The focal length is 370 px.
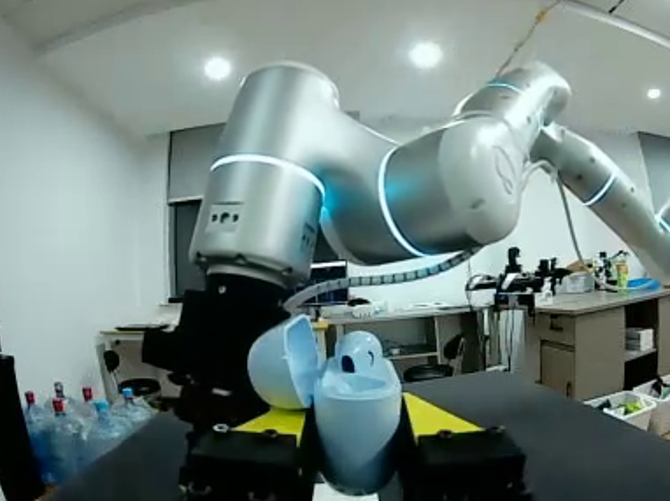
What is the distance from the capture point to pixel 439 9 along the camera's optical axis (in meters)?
1.745

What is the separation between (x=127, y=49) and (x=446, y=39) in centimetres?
202.9

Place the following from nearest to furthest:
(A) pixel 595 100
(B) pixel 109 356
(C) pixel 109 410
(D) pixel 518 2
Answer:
(C) pixel 109 410 → (D) pixel 518 2 → (B) pixel 109 356 → (A) pixel 595 100

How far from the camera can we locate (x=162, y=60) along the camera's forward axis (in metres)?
1.990

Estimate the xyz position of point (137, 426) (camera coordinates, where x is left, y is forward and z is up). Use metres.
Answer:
(0.929, 1.398, -0.807)

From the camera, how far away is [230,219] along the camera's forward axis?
0.813 feet

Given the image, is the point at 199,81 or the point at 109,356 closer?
the point at 109,356

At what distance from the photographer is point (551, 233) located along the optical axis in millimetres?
2922

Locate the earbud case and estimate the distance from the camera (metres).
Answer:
(356,428), 0.095 metres

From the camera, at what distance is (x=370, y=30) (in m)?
1.968

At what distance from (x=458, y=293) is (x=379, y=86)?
5.870 feet

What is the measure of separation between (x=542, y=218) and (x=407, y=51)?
6.206ft

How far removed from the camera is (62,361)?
178.6cm

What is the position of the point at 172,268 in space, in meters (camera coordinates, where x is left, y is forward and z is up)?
(1.458, 3.093, -0.159)

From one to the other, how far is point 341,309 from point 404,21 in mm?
1984

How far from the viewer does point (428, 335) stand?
2.752 m

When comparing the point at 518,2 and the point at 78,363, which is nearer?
the point at 518,2

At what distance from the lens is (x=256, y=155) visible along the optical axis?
0.861ft
